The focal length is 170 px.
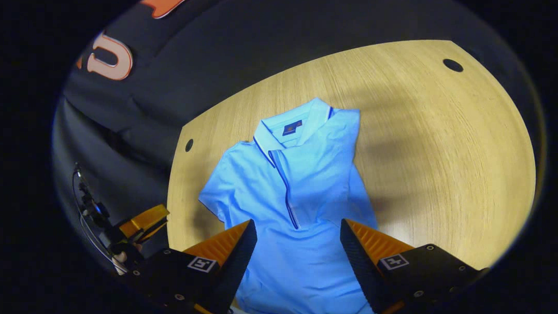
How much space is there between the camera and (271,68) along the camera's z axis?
1.300ft

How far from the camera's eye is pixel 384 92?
233 millimetres

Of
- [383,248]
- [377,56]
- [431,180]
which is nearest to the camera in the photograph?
[383,248]

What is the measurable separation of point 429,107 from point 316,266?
1.115ft

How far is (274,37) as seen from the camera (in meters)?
0.283

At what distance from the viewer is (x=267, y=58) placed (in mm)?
356

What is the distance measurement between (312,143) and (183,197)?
1.468 ft

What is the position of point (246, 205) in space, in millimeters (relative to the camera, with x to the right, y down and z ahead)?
(-64, 107, 304)

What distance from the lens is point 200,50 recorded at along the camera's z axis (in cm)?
28.5

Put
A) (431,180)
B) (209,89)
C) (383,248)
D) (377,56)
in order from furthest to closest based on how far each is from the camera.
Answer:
(209,89) > (377,56) > (431,180) > (383,248)

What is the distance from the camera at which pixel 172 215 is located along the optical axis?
0.472 meters

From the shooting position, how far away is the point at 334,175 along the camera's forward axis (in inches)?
8.79

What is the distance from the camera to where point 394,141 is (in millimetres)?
201

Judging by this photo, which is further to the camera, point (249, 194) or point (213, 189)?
point (213, 189)

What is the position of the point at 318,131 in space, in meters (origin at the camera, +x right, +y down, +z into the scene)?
(0.064, -0.047, 0.260)

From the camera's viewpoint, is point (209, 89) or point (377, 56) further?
point (209, 89)

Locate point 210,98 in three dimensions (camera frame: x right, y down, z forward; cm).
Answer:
(-23.5, -22.1, 49.5)

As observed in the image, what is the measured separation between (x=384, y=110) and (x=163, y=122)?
2.439 feet

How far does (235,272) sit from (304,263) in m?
0.165

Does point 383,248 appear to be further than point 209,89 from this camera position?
No

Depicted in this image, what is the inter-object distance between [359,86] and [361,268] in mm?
323

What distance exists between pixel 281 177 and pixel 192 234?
13.68 inches

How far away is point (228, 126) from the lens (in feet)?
1.436
